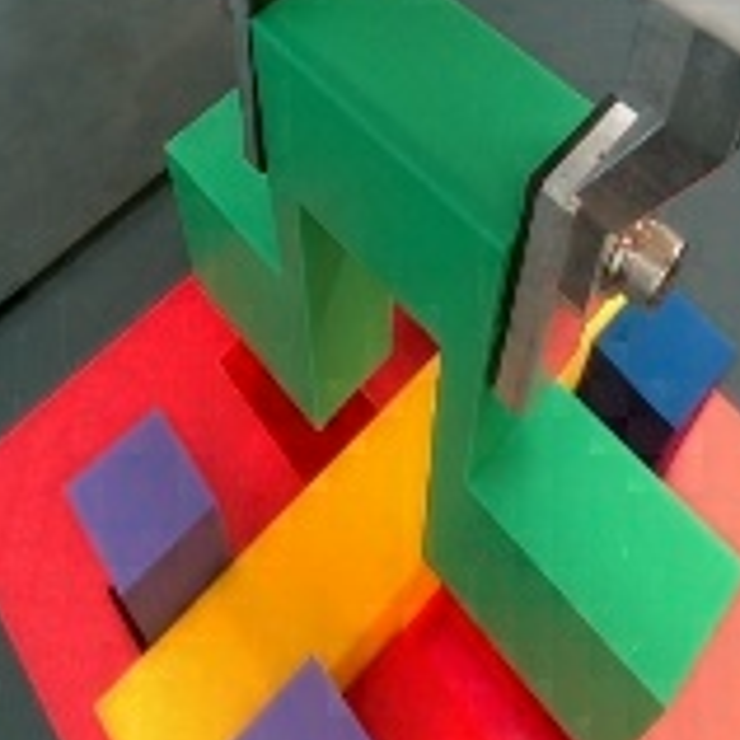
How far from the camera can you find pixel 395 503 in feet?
0.726

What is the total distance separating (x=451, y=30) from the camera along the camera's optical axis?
0.145 metres

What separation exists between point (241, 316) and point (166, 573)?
6.8 cm

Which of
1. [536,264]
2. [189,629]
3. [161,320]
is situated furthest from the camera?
[161,320]

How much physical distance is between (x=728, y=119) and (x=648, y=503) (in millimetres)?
88

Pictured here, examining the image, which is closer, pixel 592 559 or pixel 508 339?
pixel 508 339

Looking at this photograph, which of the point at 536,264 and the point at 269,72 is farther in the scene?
the point at 269,72

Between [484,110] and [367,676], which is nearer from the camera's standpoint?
[484,110]

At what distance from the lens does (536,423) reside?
0.574 feet

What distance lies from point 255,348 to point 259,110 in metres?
0.089

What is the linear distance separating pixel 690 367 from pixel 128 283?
259 millimetres

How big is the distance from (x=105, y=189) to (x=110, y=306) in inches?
1.87

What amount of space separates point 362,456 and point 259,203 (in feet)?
0.216

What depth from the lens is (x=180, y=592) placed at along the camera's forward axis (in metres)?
0.205

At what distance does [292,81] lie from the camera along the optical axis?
0.145m

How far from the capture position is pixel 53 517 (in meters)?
0.248

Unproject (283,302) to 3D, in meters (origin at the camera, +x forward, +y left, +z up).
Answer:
(0.201, 0.024, 0.014)

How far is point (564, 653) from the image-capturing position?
0.559ft

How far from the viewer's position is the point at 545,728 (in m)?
0.252

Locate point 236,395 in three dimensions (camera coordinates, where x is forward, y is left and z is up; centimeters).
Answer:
(26.9, 4.9, -0.7)

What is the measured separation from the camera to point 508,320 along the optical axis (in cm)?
13.3

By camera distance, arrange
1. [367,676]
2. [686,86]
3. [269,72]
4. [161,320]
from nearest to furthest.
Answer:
[686,86]
[269,72]
[367,676]
[161,320]

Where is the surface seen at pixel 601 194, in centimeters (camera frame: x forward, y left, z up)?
(10.7, -3.3, 1.9)
